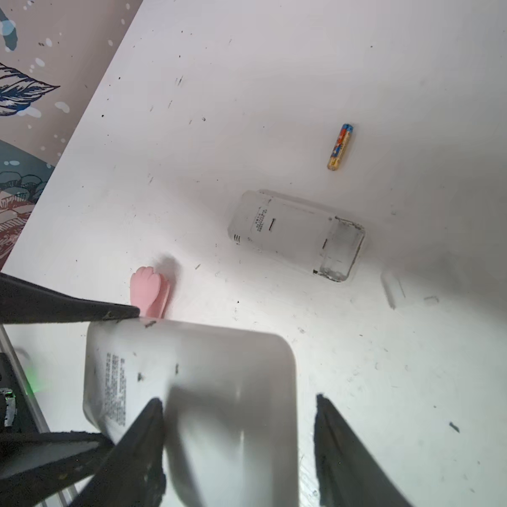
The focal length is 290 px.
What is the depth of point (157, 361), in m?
0.104
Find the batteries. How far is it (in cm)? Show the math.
Location: (340, 147)
Endpoints: (331, 170), (350, 124)
Span in the image = sqrt((350 - 331)**2 + (170 - 124)**2) = 50 px
True span ~ 4.5 cm
Distance = focal length * true span / span in the image = 290 * 4.5 / 50 = 26.1 cm
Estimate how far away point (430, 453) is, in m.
0.192
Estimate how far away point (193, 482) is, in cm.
8.4
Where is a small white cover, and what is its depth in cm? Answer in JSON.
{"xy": [393, 290], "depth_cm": 22.5}
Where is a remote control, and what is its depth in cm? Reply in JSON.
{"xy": [209, 359], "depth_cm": 8.7}
